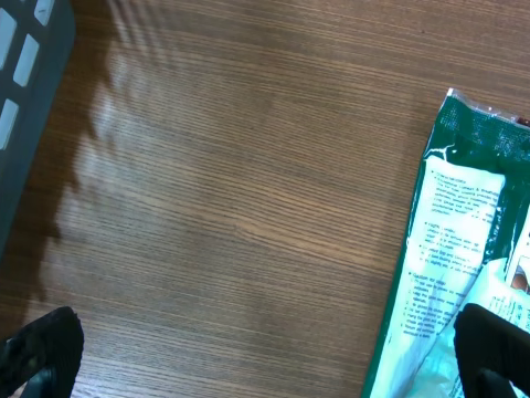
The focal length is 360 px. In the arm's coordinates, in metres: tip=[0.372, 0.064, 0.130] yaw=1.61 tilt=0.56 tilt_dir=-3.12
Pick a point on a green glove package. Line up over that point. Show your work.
Green glove package: pixel (515, 205)
Going straight down, the gripper lands at: (264, 273)
Error right in the picture ≈ 0.162 m
Error up in the picture ≈ 0.047 m
Picture right, in the arm's axes = (cos(yaw), sin(yaw)) = (cos(1.61), sin(1.61)) = (-0.039, 0.999)
Picture up, in the arm's axes = (-sin(yaw), cos(yaw)) = (-0.999, -0.039)
Move = error right × picture right + error up × picture up = 0.162 × (-0.039, 0.999) + 0.047 × (-0.999, -0.039) = (-0.053, 0.160) m
Target = tip + move = (0.372, 0.064) + (-0.053, 0.160) = (0.319, 0.224) m
Length of the move = √((-0.053)² + 0.160²) = 0.169 m
Lined up to begin with (within 0.02 m)? 0.169 ≥ 0.02, so no
